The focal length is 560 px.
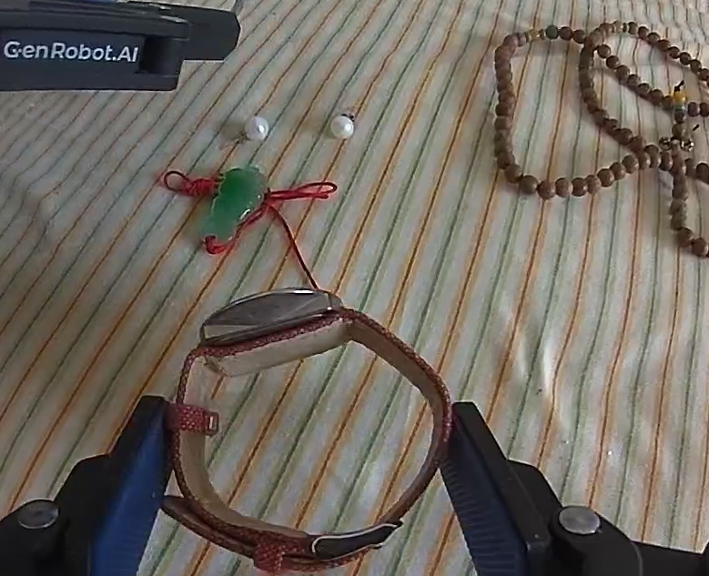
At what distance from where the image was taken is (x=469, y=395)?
15.5 centimetres

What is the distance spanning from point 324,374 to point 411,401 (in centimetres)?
2.6

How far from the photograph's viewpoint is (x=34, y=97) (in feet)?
0.705

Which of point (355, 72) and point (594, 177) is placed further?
point (355, 72)

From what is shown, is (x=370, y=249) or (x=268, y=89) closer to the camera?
(x=370, y=249)

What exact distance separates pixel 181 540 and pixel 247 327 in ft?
0.216

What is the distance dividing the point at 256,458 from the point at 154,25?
114 millimetres

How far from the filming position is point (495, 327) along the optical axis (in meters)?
0.165

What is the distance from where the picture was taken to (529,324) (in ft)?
0.543

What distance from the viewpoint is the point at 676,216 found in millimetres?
181

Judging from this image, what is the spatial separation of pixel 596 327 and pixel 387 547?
0.091 m

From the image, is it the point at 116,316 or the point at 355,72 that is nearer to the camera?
the point at 116,316

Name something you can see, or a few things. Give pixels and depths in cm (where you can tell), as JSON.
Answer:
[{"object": "red-strapped watch", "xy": [269, 314], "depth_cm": 11.3}, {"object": "wooden bead necklace", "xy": [614, 119]}, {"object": "green pendant", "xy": [238, 196], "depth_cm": 18.1}]

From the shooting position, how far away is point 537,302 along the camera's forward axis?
16.9 cm

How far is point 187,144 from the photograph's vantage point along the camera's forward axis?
19.8cm

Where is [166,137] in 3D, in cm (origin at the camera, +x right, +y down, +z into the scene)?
(-7.1, -5.7, 20.0)

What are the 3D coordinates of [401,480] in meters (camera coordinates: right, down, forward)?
(0.013, 0.051, 0.142)

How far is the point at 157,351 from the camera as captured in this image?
158mm
